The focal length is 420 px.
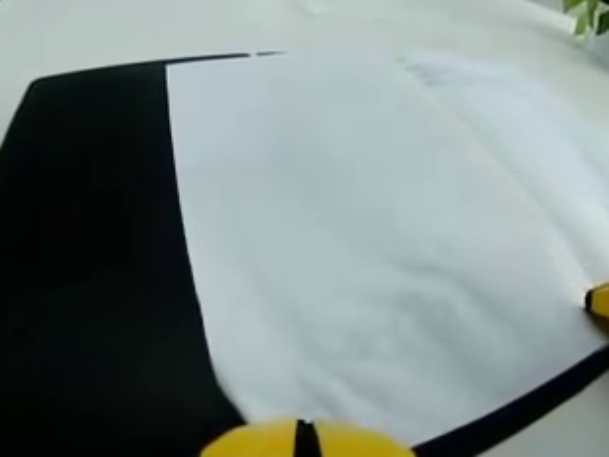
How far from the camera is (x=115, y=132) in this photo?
22.4 cm

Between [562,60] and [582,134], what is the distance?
0.370 meters

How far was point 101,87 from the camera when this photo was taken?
26.2 centimetres

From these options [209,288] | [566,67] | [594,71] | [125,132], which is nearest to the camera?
[209,288]

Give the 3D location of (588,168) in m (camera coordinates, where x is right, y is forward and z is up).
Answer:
(0.216, 0.261, 0.046)

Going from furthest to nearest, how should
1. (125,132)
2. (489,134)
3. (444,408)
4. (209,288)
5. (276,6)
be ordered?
(276,6) > (489,134) > (125,132) > (209,288) > (444,408)

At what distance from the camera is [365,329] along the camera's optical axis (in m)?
0.149

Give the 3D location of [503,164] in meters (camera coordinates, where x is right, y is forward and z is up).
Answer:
(0.126, 0.240, 0.041)

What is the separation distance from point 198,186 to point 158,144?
0.148ft

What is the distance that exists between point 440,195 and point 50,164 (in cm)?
21.3

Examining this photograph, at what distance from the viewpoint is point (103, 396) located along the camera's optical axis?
0.118m

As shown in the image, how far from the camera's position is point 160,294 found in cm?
15.1

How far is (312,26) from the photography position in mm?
408

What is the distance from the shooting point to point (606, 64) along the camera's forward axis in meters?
0.675

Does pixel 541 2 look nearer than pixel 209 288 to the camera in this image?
No

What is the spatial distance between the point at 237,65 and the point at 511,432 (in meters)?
0.295

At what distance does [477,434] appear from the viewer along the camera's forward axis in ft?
0.413

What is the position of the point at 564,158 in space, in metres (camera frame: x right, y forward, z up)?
(0.194, 0.263, 0.052)

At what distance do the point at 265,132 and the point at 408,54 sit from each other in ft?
0.655

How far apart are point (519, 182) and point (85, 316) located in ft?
0.785

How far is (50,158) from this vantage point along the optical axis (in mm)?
201

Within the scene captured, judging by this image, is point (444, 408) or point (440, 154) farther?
point (440, 154)
